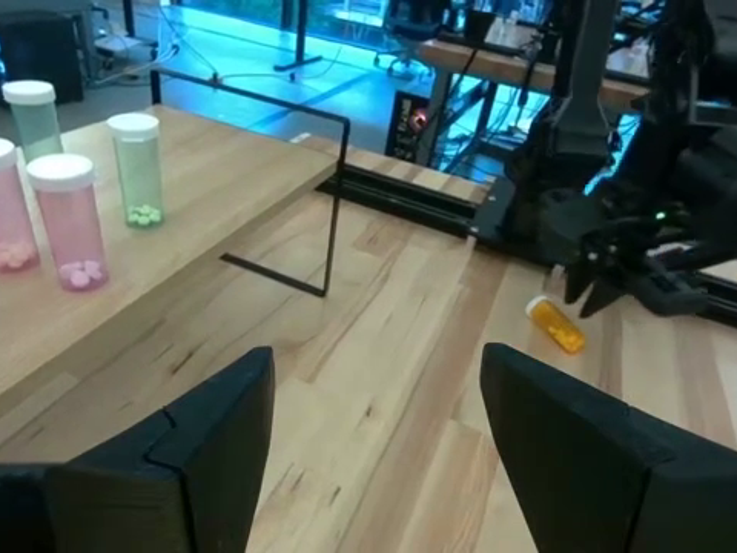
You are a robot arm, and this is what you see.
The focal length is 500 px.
camera distance: the surface at (512, 429) less than the surface at (564, 152)? True or false?
True
how far is the surface at (106, 337) from the surface at (512, 429) in real life
Answer in centimeters.
My estimate is 20.0 cm.
Which is further into the scene, the surface at (716, 329) or the surface at (313, 452)?
Looks like the surface at (716, 329).
Estimate the true distance between the surface at (533, 198) and the surface at (108, 62). Answer in centimeters.
Roughly 380.9 cm in a straight line.
What is the depth value of the surface at (108, 62)? Answer in centimeters.
344.0 cm or so.
